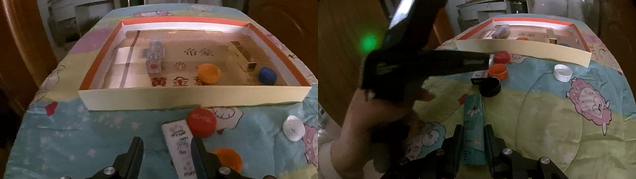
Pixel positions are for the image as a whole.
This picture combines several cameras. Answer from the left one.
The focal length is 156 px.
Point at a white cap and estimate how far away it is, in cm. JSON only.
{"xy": [294, 128], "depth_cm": 13.4}
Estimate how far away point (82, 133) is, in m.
0.146
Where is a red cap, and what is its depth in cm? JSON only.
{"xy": [201, 122], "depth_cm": 14.4}
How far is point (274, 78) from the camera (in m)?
0.188
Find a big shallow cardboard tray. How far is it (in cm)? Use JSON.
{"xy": [195, 96], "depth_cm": 15.5}
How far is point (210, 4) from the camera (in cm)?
120.6
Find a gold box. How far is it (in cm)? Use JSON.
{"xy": [242, 58], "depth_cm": 21.2}
